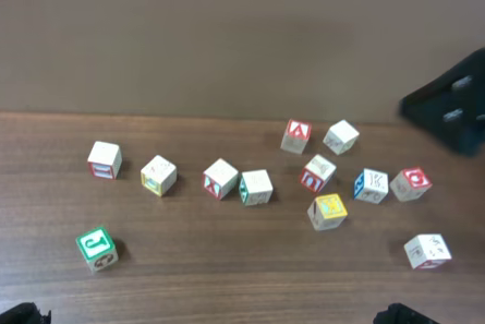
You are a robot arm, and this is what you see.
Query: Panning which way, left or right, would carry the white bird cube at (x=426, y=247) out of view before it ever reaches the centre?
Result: left
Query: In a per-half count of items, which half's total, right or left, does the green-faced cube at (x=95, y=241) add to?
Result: left
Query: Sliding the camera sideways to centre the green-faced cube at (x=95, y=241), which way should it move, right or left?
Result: left
